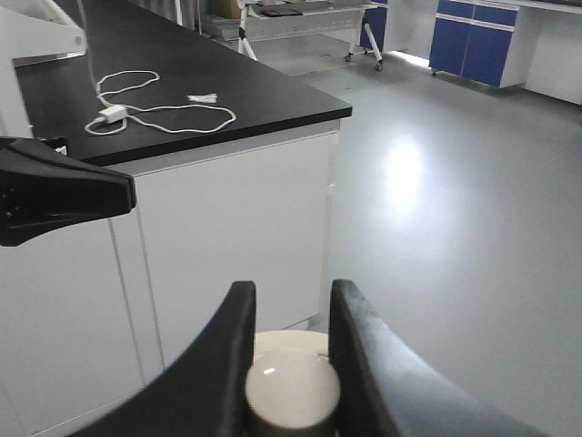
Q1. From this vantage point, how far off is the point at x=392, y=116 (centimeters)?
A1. ~330.9cm

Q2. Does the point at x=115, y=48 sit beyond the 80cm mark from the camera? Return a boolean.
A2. true

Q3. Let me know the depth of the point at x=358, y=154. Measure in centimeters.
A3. ~275.5cm

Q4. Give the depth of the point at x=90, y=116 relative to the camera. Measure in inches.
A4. ~41.0in

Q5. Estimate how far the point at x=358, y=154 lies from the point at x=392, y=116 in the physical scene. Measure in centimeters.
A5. ~72.8cm

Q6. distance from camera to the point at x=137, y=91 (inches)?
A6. ~47.5in

